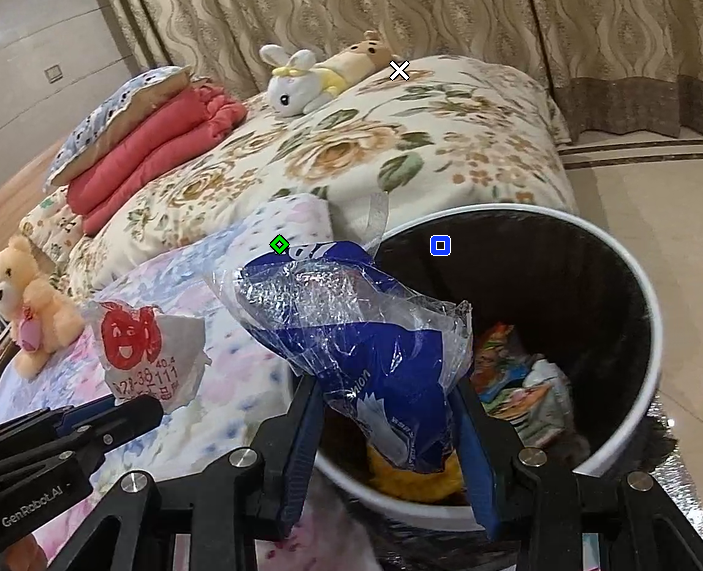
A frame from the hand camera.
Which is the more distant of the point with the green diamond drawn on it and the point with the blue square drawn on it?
the point with the green diamond drawn on it
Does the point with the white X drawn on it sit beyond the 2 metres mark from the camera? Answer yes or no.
no
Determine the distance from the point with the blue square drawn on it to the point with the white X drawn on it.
0.652 metres
